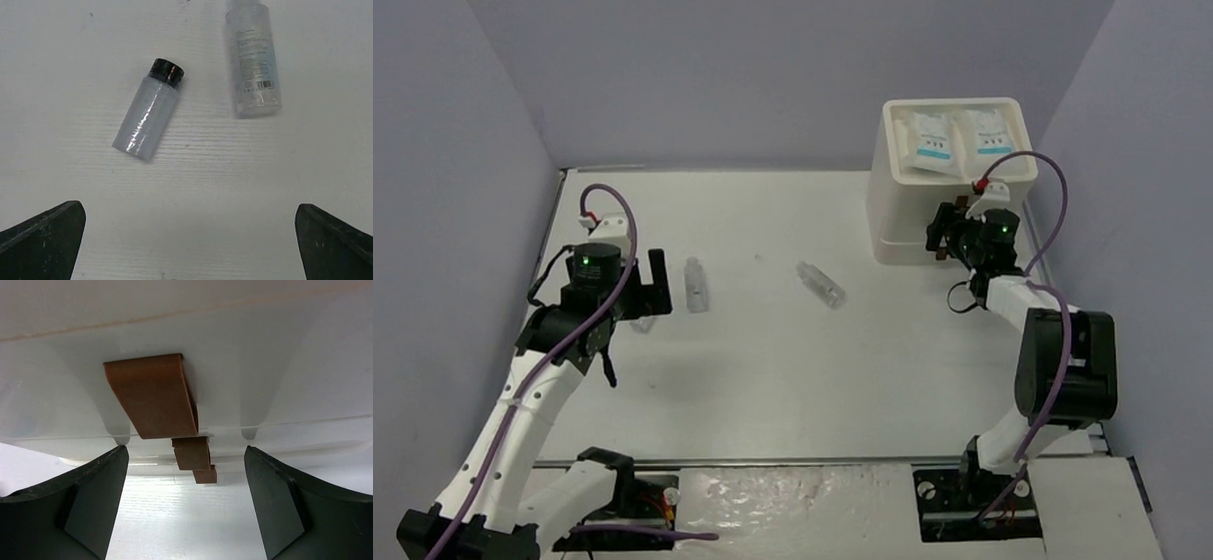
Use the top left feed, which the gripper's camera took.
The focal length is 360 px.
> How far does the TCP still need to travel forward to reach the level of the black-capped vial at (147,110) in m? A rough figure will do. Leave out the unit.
0.16
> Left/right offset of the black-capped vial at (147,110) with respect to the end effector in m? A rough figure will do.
0.04 to the left
